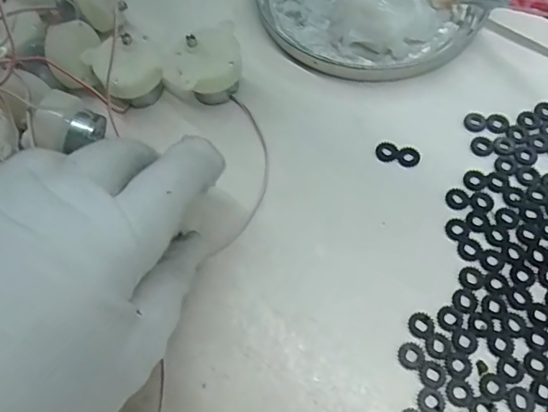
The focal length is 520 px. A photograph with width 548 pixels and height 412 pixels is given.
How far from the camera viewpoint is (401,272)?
0.224 meters

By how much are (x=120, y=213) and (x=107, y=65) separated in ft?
0.385

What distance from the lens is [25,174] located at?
0.559ft

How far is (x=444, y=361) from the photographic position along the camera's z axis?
206mm

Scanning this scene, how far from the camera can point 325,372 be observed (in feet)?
0.680

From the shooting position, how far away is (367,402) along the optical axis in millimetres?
201

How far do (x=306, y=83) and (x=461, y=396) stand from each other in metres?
0.163

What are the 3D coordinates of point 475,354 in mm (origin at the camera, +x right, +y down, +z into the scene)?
(81, 59, 207)

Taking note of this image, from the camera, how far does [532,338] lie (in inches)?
8.20

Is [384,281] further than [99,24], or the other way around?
[99,24]

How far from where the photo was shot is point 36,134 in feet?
0.743

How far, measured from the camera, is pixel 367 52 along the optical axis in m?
0.279

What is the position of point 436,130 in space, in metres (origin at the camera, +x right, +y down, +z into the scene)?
(0.080, -0.037, 0.255)

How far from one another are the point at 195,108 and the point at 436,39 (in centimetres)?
13.5

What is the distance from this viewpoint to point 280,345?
0.212m

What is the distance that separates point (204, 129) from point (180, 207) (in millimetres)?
92

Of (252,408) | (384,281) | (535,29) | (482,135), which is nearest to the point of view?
(252,408)

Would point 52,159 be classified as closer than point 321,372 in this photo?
Yes

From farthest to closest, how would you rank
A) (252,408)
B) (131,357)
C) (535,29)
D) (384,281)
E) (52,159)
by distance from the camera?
(535,29) → (384,281) → (252,408) → (52,159) → (131,357)

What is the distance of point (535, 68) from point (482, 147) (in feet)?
0.190

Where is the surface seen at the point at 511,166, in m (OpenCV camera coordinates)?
(0.112, -0.019, 0.244)

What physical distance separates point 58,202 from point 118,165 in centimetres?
2.9

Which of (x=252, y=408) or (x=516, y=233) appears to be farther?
(x=516, y=233)
